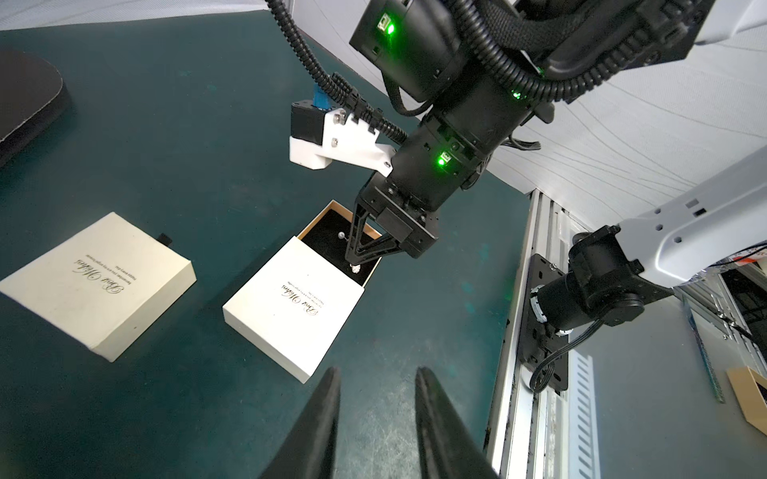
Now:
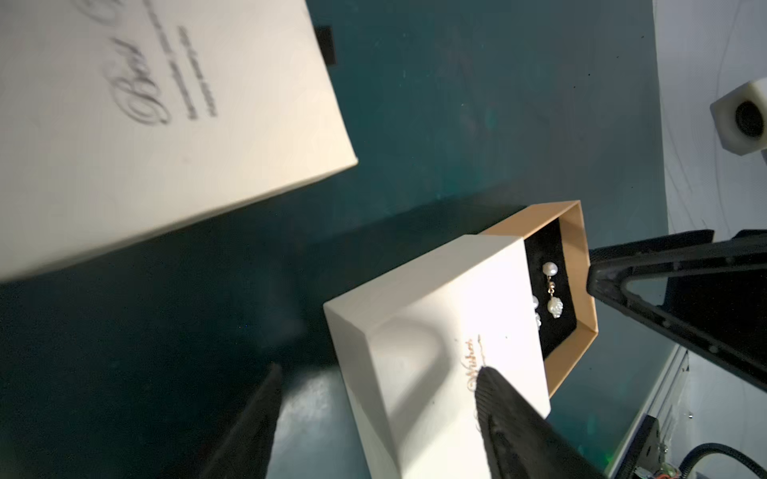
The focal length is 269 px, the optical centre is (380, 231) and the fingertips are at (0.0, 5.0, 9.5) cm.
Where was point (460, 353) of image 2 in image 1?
[281, 292]
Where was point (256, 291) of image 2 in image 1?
[190, 331]
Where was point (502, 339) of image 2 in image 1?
[306, 277]
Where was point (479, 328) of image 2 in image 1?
[287, 278]
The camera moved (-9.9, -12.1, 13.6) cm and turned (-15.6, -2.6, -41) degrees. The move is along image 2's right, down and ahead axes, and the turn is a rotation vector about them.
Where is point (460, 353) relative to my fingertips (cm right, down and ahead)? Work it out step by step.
Match in image 1: (281, 292)
Lens distortion: small
Without the rotation = (281, 292) rotated by (15.6, 2.6, 41) degrees = (302, 149)
Disparity in y = 149 - 353 = -204 px
Pixels from centre = 149 - 231 = -82 px
Depth = (focal length * move down - pixels from centre * move ahead) / disparity = (269 * (-12.1) - (-82) * 13.6) / (-204) = (-3254.9 - (-1115.2)) / (-204) = -2139.7 / (-204) = 10.5 cm
Right of the camera: about 3.1 cm
Down from the camera: about 4.4 cm
From the fingertips = (right, down, depth) - fingertips = (3.1, 4.4, 10.5) - (0.0, 5.0, 9.5) = (3.1, -0.6, 1.0) cm
Is that point where the fingertips would close? maybe
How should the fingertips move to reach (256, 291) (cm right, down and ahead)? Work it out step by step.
Match in image 1: (190, 331)
Lens distortion: small
Without the rotation = (190, 331) rotated by (15.6, 2.6, 41) degrees = (212, 120)
Disparity in y = 120 - 291 = -171 px
Pixels from centre = 120 - 231 = -111 px
Depth = (focal length * move down - pixels from centre * move ahead) / disparity = (269 * (-12.1) - (-111) * 13.6) / (-171) = (-3254.9 - (-1509.6)) / (-171) = -1745.3 / (-171) = 10.2 cm
Right of the camera = (x - centre x) * depth / focal length = (256 - 380) * 10.2 / 269 = -4.7 cm
Down from the camera = (y - centre y) * depth / focal length = (291 - 231) * 10.2 / 269 = 2.3 cm
From the fingertips = (right, down, depth) - fingertips = (-4.7, 2.3, 10.2) - (0.0, 5.0, 9.5) = (-4.7, -2.7, 0.7) cm
Is that point where the fingertips would close? no
